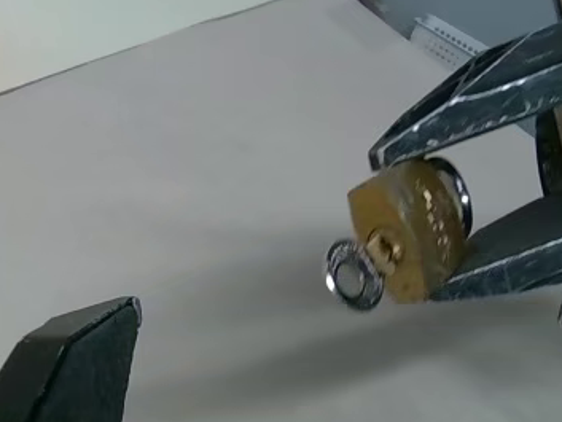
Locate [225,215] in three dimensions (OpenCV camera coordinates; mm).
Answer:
(-24, 2, 278)

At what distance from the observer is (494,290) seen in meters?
0.120

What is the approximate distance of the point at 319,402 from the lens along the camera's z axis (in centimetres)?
22.3

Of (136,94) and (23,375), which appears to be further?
(136,94)

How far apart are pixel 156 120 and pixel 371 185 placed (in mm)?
207

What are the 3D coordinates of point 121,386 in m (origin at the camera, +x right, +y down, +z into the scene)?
(-0.024, 0.027, 0.093)

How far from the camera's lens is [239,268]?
255 millimetres

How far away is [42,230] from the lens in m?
0.218

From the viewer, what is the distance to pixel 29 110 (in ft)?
0.855

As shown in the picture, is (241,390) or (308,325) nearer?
(241,390)

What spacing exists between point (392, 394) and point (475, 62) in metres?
0.160

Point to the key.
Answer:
(351, 274)

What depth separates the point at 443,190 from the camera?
0.380ft

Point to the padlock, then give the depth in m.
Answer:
(409,233), 0.114 m

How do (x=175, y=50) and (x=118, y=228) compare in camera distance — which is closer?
(x=118, y=228)

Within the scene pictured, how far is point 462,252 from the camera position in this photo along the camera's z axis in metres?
0.121

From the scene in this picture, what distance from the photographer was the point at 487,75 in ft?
0.385

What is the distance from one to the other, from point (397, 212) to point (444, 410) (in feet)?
0.559

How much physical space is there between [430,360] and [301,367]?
7.5 cm
